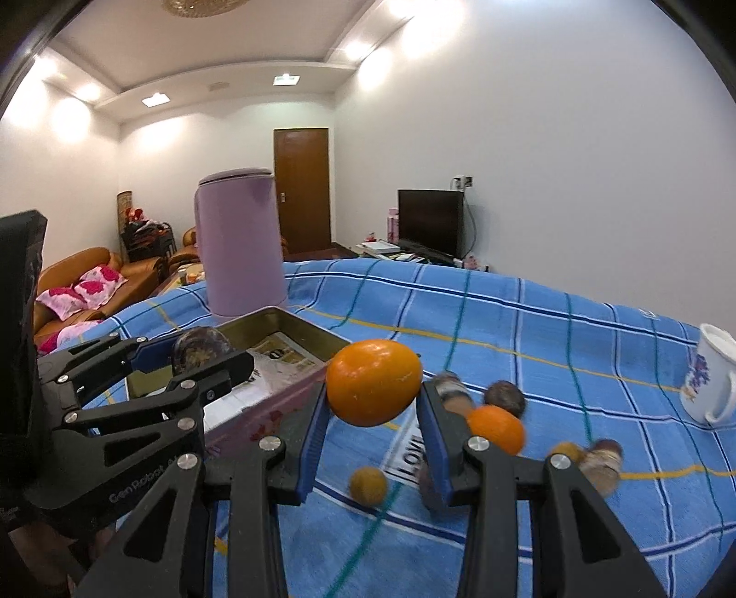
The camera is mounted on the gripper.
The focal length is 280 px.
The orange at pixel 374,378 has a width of 37 mm.
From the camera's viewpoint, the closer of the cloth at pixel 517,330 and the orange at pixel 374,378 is the orange.
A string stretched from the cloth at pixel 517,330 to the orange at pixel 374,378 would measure 299 mm.
